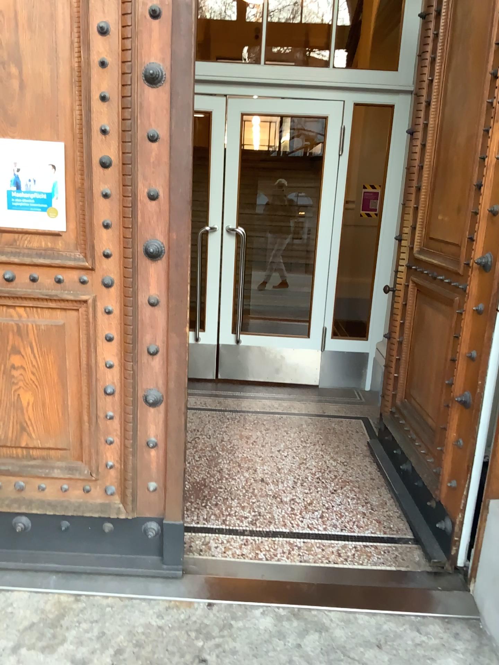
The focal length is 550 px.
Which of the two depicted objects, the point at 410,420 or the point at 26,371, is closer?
the point at 26,371

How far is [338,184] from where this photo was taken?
4.14 m

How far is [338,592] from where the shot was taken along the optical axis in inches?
87.4

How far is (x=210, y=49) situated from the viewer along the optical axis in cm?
398

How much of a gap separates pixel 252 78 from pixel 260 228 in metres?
1.07

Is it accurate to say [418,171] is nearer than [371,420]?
Yes

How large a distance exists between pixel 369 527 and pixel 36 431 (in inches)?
62.7

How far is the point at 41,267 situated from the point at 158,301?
0.45 metres

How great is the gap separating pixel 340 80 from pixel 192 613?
138 inches

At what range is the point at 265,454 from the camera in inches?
132

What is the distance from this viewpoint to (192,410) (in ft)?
12.7

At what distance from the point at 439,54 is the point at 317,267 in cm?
186

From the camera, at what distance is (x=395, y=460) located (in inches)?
116

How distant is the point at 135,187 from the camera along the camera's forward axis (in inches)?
75.5

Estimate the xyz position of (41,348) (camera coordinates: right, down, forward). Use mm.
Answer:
(-785, 87, 2102)

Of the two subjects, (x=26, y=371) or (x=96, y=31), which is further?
(x=26, y=371)

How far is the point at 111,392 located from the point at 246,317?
7.85ft

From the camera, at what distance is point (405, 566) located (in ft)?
7.83

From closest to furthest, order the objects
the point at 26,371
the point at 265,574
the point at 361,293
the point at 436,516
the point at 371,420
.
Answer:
the point at 26,371
the point at 265,574
the point at 436,516
the point at 371,420
the point at 361,293

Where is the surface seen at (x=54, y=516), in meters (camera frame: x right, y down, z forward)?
(-0.79, 0.78, 2.27)

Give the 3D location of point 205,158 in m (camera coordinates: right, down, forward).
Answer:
(-0.33, -1.26, 4.20)

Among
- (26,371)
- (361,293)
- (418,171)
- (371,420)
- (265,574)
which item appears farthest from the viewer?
(361,293)

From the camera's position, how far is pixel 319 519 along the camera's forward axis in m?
2.72
